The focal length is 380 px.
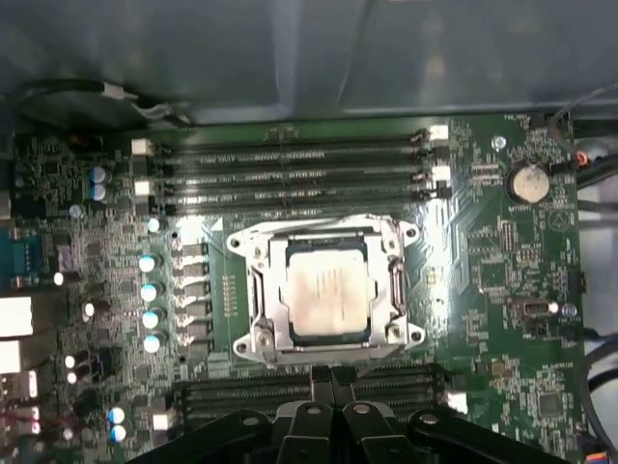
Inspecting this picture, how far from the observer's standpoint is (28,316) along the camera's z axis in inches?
6.74

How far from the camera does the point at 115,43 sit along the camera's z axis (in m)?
0.13

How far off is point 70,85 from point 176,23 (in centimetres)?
5.9

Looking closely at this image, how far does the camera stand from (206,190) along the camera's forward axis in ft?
0.66

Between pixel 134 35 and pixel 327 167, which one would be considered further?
pixel 327 167

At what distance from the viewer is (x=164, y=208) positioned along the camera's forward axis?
0.19 metres

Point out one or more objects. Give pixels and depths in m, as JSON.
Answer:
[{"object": "cpu cover", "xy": [326, 234], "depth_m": 0.202}, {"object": "motherboard", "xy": [502, 319], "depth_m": 0.210}]

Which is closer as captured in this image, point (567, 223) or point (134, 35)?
point (134, 35)

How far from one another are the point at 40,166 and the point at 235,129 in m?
0.10

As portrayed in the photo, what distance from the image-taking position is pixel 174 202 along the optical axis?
199mm

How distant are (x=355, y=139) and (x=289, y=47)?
0.266 ft

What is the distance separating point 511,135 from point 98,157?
8.79 inches

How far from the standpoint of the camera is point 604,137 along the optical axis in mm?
228

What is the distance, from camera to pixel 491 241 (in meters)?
0.21

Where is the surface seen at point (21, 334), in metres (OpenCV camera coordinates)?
(-0.130, 0.045, 0.172)

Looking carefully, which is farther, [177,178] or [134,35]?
[177,178]

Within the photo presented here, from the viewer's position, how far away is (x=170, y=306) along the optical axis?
0.20 meters

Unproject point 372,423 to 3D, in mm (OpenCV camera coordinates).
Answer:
(18, 52, 107)
